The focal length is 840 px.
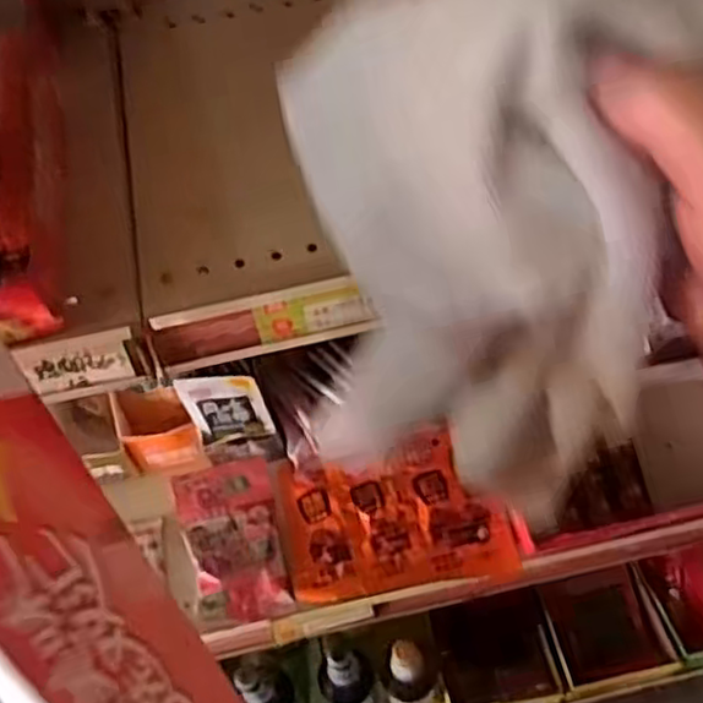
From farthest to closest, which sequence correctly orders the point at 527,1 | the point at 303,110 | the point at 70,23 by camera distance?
the point at 70,23 → the point at 303,110 → the point at 527,1

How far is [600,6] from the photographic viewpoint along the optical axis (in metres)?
0.212

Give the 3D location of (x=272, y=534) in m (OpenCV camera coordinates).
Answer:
(-0.073, 0.170, 0.785)

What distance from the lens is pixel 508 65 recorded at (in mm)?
211

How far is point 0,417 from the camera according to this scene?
0.244 metres

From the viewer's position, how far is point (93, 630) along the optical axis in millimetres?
232

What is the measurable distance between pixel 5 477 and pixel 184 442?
0.579m

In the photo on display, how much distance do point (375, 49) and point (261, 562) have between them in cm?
61.0

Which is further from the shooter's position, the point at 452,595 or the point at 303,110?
the point at 452,595

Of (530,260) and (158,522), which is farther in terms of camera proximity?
(158,522)

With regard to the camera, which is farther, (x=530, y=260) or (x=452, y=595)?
(x=452, y=595)

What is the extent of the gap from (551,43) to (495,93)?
0.018m

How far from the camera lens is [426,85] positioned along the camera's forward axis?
0.730ft

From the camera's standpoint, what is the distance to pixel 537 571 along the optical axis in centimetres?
72.9

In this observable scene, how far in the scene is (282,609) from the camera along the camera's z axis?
74.4cm

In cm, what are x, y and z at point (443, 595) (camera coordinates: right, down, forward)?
(8.2, 21.5, 74.0)

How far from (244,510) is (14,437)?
56.9 centimetres

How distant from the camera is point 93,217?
1.558 ft

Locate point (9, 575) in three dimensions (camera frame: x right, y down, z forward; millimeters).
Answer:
(-86, 56, 213)

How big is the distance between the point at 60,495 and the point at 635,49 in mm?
201

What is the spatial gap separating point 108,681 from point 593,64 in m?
0.204

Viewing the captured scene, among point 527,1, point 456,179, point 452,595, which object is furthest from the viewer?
point 452,595

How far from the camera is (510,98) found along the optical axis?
0.708ft
